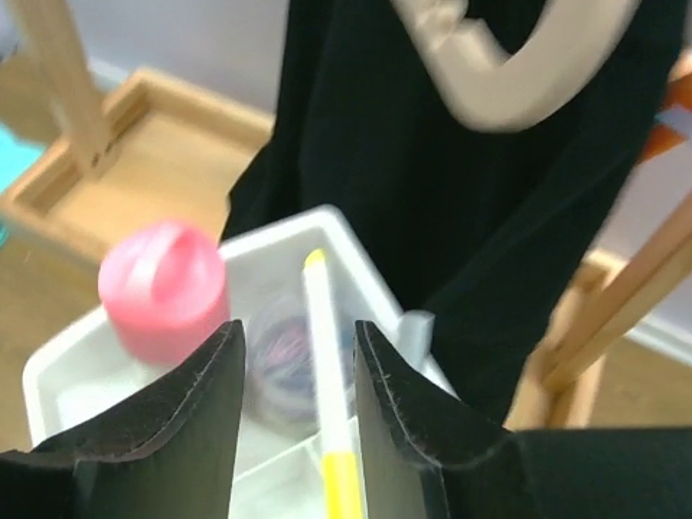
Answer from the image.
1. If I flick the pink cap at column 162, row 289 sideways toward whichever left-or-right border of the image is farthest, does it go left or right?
right
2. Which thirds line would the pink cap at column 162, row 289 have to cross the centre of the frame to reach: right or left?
right
